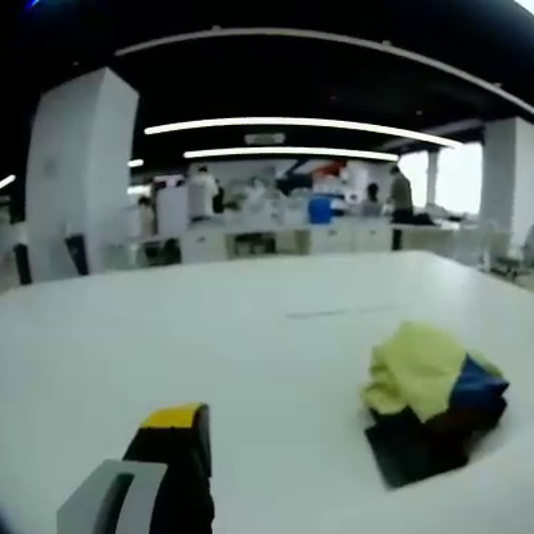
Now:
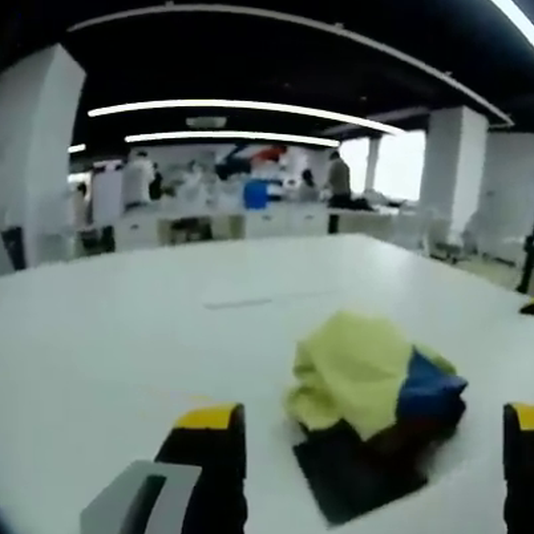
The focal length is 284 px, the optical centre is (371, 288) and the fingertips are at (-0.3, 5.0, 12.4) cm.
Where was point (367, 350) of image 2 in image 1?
[429, 353]
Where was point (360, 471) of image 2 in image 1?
[416, 449]
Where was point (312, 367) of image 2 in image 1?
[385, 366]
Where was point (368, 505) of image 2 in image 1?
[420, 475]
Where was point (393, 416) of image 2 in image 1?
[446, 404]
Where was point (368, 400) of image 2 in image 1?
[427, 392]
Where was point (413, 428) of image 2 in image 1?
[462, 415]
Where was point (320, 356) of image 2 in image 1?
[391, 358]
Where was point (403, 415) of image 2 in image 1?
[454, 404]
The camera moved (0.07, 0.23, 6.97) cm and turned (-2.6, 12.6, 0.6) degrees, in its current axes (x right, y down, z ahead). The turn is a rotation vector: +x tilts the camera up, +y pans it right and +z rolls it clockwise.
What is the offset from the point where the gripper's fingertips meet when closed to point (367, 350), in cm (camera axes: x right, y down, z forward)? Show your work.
Same point in image 1: (429, 353)
Lens distortion: too large to triangulate
Depth by eye ≈ 27.2 cm
Right of the camera = (x - centre x) · depth / focal length = (367 - 371) · 27.2 / 284 = -0.4 cm
Down from the camera = (y - centre y) · depth / focal length = (350 - 288) · 27.2 / 284 = 5.9 cm
From the fingertips = (right, down, depth) - fingertips = (-0.4, 5.9, 27.2) - (-0.3, 5.0, 12.4) = (-0.1, 0.9, 14.8) cm
Would closing now pinch that exact spot? no
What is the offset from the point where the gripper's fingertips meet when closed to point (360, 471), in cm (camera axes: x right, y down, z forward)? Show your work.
Same point in image 1: (416, 449)
Lens distortion: too large to triangulate
Depth by eye ≈ 21.0 cm
Right of the camera ≈ -1.0 cm
Down from the camera ≈ 15.9 cm
From the fingertips = (right, down, depth) - fingertips = (-1.0, 15.9, 21.0) - (-0.3, 5.0, 12.4) = (-0.7, 10.9, 8.6) cm
Would closing now pinch that exact spot? no
